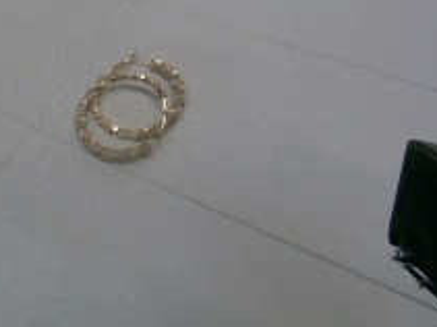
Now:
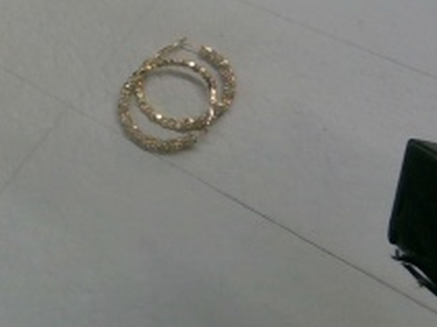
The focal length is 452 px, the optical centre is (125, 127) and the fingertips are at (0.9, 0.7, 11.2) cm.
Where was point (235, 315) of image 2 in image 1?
[200, 311]
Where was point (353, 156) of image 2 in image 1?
[299, 149]
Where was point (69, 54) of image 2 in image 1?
[27, 78]
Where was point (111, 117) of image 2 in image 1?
[70, 133]
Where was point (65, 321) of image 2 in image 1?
out of view
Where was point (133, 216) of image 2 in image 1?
[96, 225]
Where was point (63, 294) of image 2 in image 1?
[33, 307]
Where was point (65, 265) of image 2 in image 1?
[34, 279]
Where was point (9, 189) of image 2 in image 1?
out of view
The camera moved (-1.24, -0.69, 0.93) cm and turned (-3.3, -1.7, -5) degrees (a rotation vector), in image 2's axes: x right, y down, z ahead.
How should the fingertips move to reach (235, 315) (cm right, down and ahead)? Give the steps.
Same point in image 1: (200, 311)
Lens distortion: small
Without the rotation = (200, 311) rotated by (3.3, 1.7, 5) degrees = (197, 288)
Parallax in x = 197 − 235 = -38 px
Pixels from centre = 197 − 125 = 72 px
Depth = (focal length × move right − pixels from centre × move ahead) ÷ parallax = (452 × (-1.24) − 72 × 0.93) ÷ (-38) = (-560.48 − 66.96) ÷ (-38) = -627.44 ÷ (-38) = 16.5 cm
Right of the camera = (x − centre x) × depth ÷ focal length = (235 − 125) × 16.5 ÷ 452 = 4.0 cm
Down from the camera = (y − centre y) × depth ÷ focal length = (315 − 127) × 16.5 ÷ 452 = 6.9 cm
Offset = (right, down, depth) − fingertips = (4.0, 6.9, 16.5) − (0.9, 0.7, 11.2) = (3.1, 6.2, 5.3) cm
Between the fingers? no
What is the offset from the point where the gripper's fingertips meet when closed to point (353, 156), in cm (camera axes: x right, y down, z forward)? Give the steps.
Same point in image 1: (299, 149)
Lens distortion: small
Without the rotation = (299, 149) rotated by (3.3, 1.7, 5) degrees = (313, 139)
Parallax in x = 313 − 353 = -40 px
Pixels from centre = 313 − 125 = 188 px
Depth = (focal length × move right − pixels from centre × move ahead) ÷ parallax = (452 × (-1.24) − 188 × 0.93) ÷ (-40) = (-560.48 − 174.84) ÷ (-40) = -735.32 ÷ (-40) = 18.4 cm
Right of the camera = (x − centre x) × depth ÷ focal length = (353 − 125) × 18.4 ÷ 452 = 9.3 cm
Down from the camera = (y − centre y) × depth ÷ focal length = (156 − 127) × 18.4 ÷ 452 = 1.2 cm
Offset = (right, down, depth) − fingertips = (9.3, 1.2, 18.4) − (0.9, 0.7, 11.2) = (8.4, 0.5, 7.2) cm
Between the fingers? no
